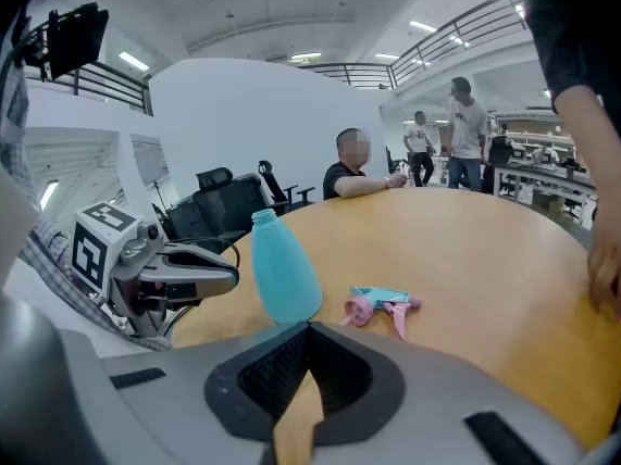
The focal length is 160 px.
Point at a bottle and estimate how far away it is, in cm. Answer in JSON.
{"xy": [281, 272], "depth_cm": 18.5}
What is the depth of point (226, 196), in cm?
148.4
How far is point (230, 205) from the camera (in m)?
1.54
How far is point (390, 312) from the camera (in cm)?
16.0
